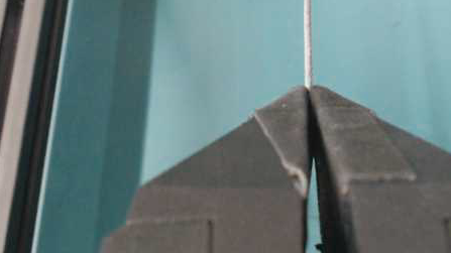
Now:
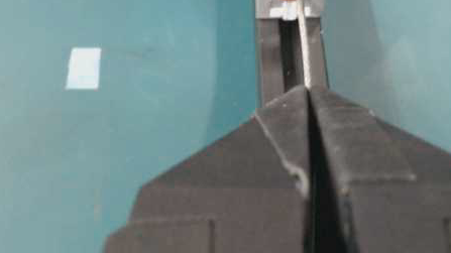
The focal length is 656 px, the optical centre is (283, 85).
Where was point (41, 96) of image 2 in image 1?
out of view
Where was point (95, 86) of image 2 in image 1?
out of view
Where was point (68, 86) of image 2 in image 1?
out of view
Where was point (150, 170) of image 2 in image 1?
out of view
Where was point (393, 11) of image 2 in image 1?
out of view
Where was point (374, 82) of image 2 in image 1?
[145, 1]
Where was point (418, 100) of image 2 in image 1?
[181, 20]
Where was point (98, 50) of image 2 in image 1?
out of view
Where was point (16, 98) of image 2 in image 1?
out of view
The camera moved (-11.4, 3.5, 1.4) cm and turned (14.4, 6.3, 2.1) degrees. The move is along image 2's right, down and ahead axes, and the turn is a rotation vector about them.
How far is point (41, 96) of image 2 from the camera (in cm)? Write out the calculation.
Same point in image 1: out of view, so can't triangulate
Depth ≈ 22.0 cm
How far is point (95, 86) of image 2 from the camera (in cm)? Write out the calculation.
Same point in image 1: out of view, so can't triangulate
Depth ≈ 22.4 cm
